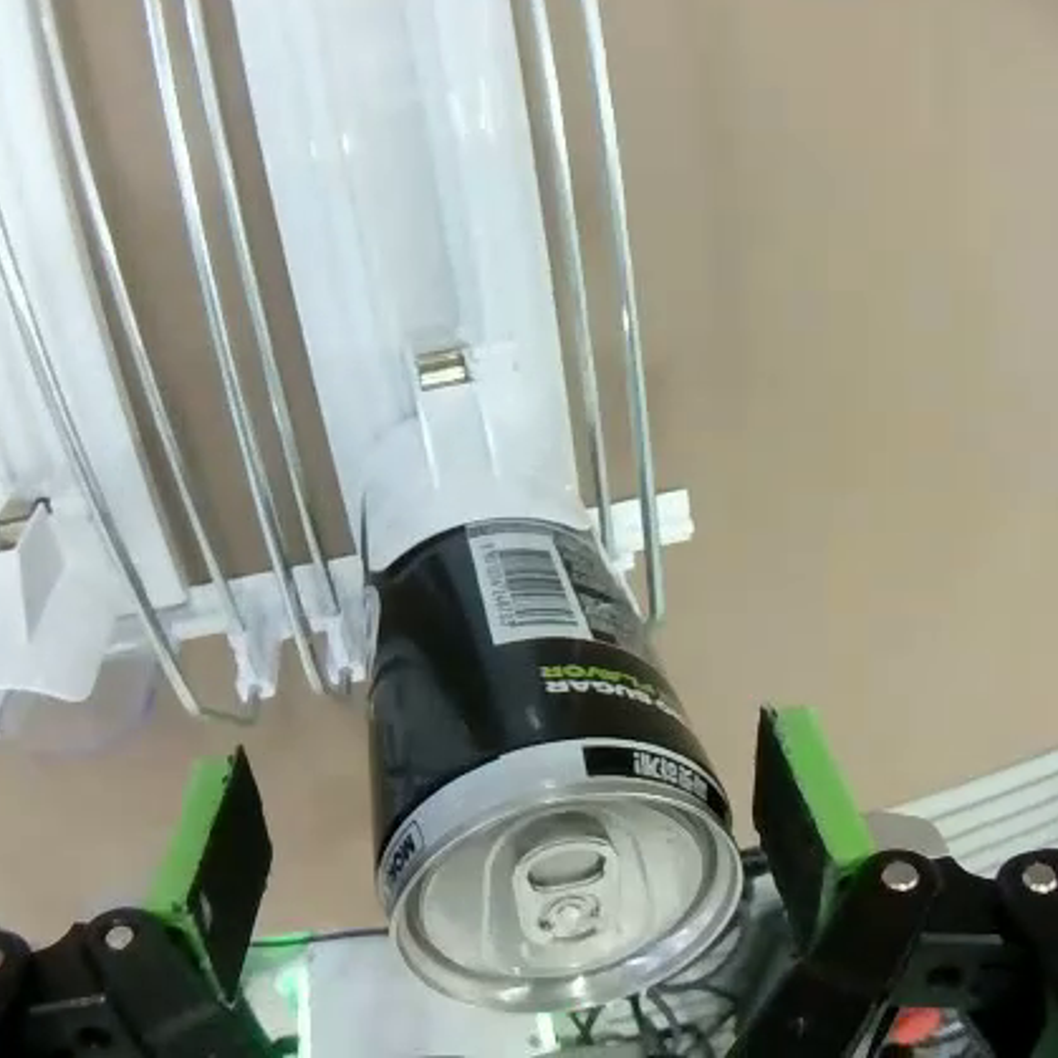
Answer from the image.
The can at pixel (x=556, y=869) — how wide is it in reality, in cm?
5.0 centimetres wide.
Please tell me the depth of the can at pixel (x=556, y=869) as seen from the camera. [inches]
It's 4.9 inches away.
